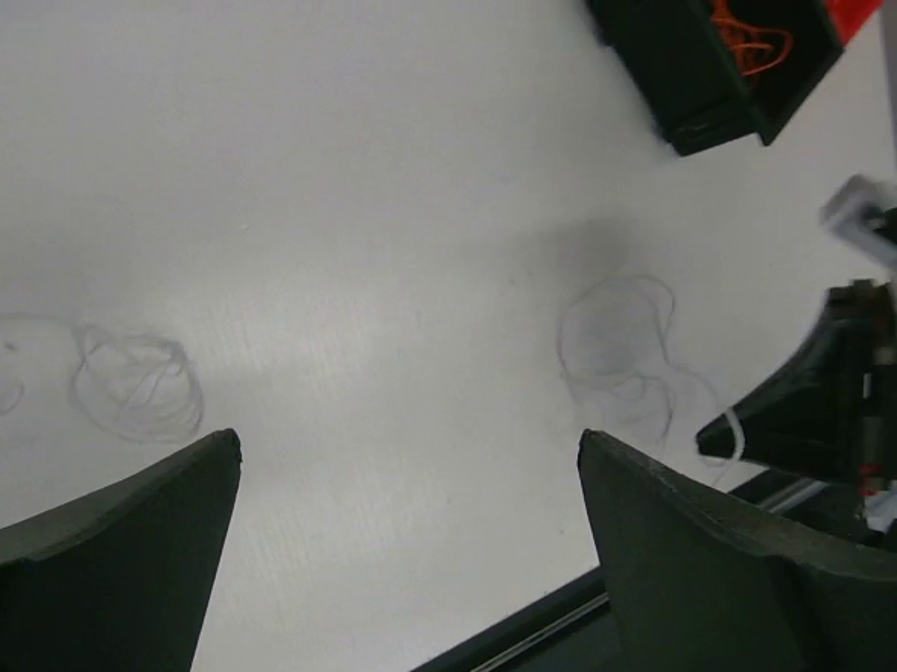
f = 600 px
the black bin near column 669, row 44 lateral offset from jaws - 18.0 centimetres to the right
the black bin near column 669, row 44 depth along approach from the jaw tips - 35.8 centimetres
